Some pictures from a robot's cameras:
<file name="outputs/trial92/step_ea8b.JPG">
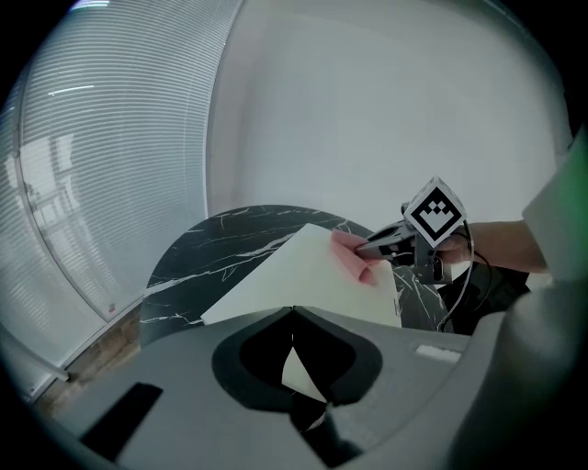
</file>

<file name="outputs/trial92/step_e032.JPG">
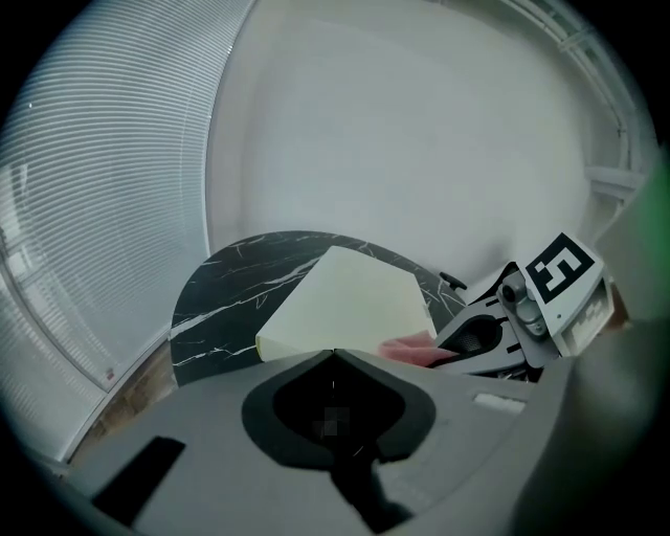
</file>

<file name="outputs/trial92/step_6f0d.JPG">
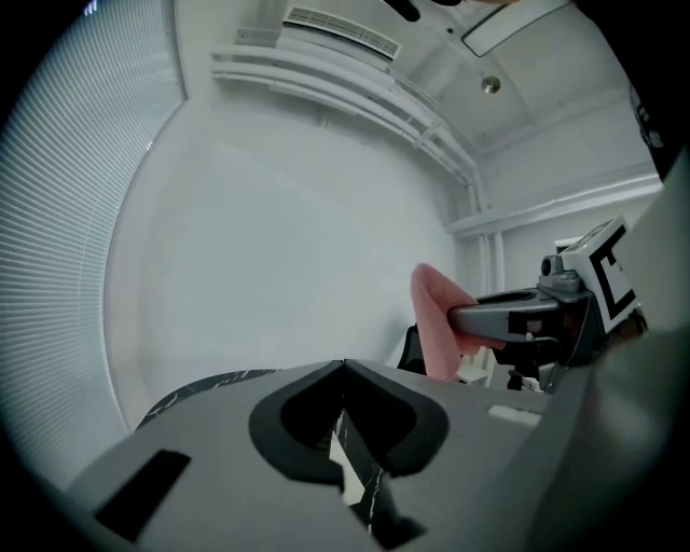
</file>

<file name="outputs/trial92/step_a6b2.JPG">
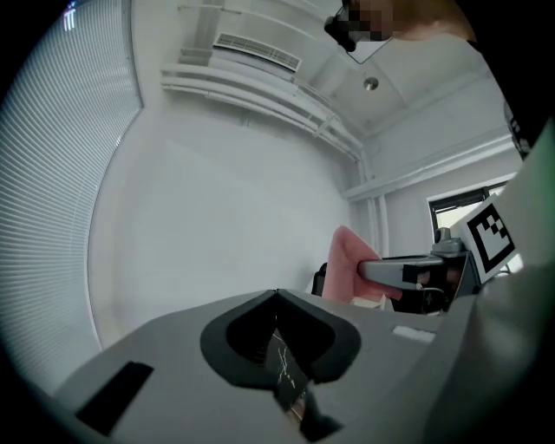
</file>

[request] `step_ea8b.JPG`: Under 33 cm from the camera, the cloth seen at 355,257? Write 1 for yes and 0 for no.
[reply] 1
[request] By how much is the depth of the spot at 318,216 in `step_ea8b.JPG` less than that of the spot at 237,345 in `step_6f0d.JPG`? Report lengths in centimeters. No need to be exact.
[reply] 25 cm.
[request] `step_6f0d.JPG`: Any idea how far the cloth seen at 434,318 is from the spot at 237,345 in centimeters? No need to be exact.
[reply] 112 cm.
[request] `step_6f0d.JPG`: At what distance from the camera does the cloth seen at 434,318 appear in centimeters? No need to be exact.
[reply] 13 cm.
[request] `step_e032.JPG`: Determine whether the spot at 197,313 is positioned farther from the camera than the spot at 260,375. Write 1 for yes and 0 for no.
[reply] 1
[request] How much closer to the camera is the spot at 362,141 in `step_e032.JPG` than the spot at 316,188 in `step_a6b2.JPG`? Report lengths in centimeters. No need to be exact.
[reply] 99 cm.
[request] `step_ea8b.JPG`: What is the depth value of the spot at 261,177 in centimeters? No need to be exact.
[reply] 106 cm.
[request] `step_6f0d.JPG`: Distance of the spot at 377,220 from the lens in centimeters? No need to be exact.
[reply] 135 cm.
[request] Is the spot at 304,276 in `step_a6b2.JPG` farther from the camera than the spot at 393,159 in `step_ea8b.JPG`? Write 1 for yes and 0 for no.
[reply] 1
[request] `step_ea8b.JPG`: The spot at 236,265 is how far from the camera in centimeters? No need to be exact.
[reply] 28 cm.
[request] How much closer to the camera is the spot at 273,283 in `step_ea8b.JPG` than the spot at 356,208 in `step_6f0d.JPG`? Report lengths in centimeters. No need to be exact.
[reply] 109 cm.
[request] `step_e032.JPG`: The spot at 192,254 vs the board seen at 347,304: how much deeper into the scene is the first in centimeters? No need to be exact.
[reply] 58 cm.
